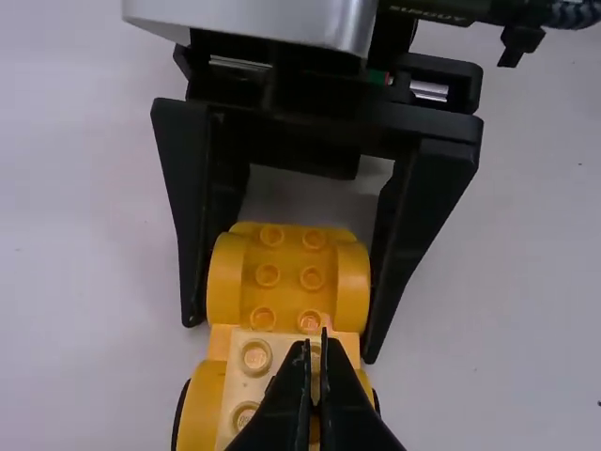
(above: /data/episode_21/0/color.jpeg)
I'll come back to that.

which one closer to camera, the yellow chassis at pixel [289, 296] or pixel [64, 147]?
the yellow chassis at pixel [289, 296]
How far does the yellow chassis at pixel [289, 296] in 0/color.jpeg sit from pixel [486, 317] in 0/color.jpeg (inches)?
roughly 3.3in
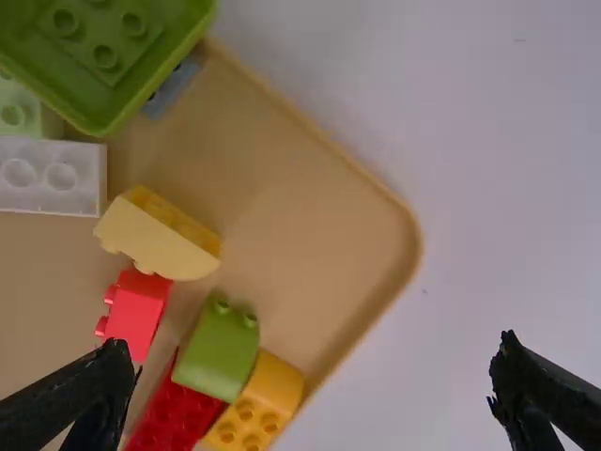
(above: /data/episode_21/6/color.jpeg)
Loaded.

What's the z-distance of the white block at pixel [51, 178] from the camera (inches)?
roughly 6.2in
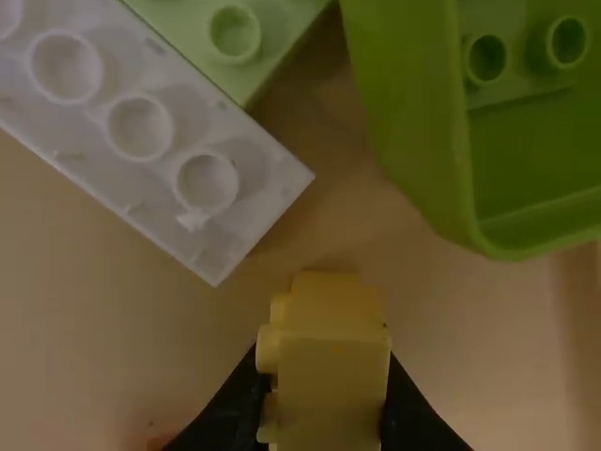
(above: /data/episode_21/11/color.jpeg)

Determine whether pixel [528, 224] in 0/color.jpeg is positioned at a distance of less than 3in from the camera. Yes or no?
no
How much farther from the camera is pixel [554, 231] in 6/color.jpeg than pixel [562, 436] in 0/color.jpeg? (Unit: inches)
3.5in
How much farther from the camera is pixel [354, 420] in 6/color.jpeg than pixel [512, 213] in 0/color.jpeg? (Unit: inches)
2.2in
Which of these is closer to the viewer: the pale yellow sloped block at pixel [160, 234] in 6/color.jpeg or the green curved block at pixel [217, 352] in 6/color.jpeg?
the pale yellow sloped block
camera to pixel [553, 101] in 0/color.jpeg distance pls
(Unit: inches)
roughly 8.6in
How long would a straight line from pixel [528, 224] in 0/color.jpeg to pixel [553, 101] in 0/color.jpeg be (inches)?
roughly 3.8in
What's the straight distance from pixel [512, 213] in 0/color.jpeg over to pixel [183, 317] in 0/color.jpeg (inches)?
roughly 6.1in
